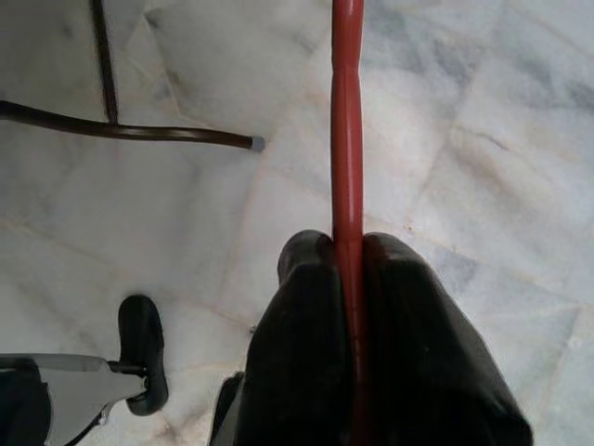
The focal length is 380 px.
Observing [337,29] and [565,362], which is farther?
[565,362]

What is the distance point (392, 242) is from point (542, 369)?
2.359ft

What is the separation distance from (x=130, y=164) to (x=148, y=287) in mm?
207

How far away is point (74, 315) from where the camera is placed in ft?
2.03

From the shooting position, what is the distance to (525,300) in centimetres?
63.8

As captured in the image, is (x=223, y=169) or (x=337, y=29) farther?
(x=223, y=169)

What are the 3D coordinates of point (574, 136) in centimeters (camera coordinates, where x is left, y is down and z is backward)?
(-47.5, -14.1, -64.2)

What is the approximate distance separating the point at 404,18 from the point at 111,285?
66.7 cm

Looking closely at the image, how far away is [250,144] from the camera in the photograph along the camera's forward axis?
0.61 metres

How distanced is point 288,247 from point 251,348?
3.2 centimetres

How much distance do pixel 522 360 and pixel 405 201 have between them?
0.34 meters

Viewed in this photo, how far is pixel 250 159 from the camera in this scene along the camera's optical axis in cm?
62.9

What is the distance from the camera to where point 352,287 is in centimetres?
7.8

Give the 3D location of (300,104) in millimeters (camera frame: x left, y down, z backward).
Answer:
(-4, -190, -628)

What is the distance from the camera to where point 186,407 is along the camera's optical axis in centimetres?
61.3

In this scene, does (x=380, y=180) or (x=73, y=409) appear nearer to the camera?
(x=73, y=409)

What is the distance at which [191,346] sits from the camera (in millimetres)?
618

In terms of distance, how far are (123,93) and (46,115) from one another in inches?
8.27

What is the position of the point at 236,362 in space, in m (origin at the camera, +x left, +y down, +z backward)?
(0.102, 0.238, -0.617)

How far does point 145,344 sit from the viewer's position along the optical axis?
0.57 m

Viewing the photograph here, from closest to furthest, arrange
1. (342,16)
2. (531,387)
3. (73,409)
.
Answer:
1. (342,16)
2. (73,409)
3. (531,387)

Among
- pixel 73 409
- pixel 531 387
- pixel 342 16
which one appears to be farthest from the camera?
pixel 531 387

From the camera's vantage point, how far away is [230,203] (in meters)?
0.63
